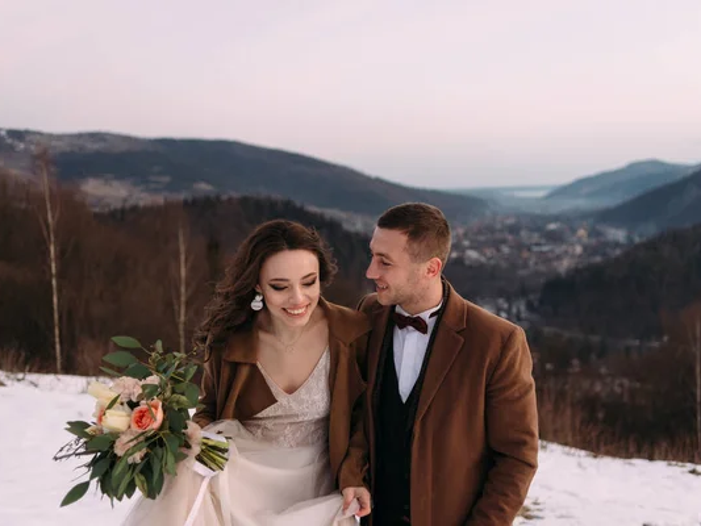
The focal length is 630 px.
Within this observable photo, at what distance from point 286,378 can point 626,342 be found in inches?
2783

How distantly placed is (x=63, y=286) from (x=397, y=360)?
24016mm

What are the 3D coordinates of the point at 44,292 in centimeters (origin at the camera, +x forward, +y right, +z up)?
(2634, -1284, -124)

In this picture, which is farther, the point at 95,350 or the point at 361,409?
the point at 95,350

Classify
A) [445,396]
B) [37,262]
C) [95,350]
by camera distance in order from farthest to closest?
1. [37,262]
2. [95,350]
3. [445,396]

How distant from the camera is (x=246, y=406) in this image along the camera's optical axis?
2.62 meters

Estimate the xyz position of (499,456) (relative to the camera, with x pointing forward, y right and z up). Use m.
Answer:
(2.43, 0.58, -0.75)

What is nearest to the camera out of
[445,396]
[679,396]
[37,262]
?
[445,396]

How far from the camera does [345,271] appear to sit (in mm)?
61008

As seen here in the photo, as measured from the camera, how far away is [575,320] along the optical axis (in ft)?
255

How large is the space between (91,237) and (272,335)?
1290 inches

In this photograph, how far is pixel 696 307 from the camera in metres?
32.6

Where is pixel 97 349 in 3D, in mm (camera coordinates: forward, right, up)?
(20893, -8401, -2867)

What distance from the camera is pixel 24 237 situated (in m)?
28.7

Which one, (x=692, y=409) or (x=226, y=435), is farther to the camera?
(x=692, y=409)

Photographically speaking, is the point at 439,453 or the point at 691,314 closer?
the point at 439,453

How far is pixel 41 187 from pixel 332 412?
19056 millimetres

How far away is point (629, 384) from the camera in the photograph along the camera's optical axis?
39.2 meters

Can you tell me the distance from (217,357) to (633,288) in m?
82.9

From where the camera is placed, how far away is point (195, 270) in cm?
3352

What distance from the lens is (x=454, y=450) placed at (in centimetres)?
240

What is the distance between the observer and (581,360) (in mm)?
49297

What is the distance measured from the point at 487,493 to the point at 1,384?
7.09 metres
